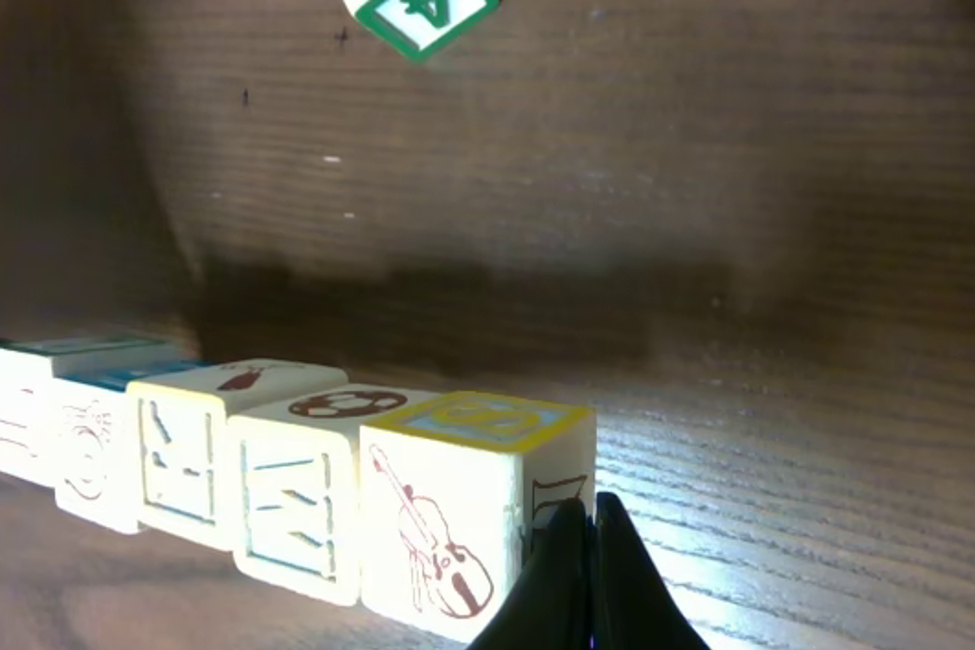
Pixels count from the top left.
Is the blocks at pixel <267, 481> less than 4 centimetres away from the gripper tips or not? -> no
